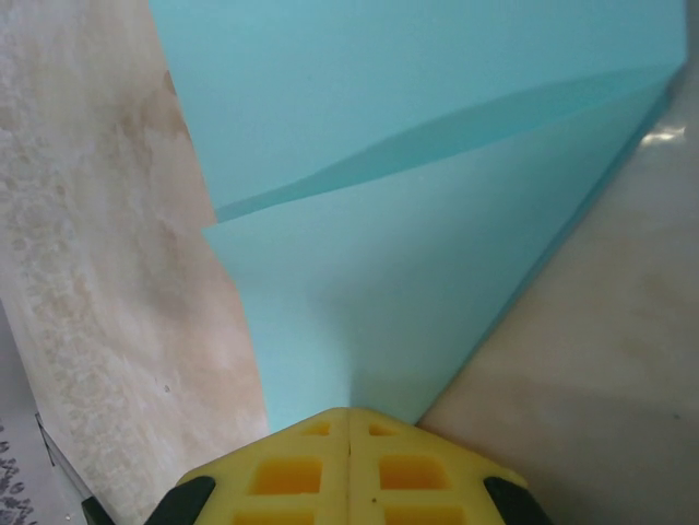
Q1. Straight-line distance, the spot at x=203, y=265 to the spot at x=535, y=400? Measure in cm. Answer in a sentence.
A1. The actual distance between the spot at x=203, y=265 and the spot at x=535, y=400 is close to 9.3 cm.

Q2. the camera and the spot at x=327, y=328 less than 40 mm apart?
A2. No

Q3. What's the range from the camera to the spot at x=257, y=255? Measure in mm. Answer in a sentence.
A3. Seen from the camera, the spot at x=257, y=255 lies at a depth of 101 mm.

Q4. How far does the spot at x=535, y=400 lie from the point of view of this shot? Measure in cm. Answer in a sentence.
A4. The camera sees the spot at x=535, y=400 at a depth of 6.3 cm.

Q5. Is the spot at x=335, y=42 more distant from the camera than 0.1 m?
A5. No

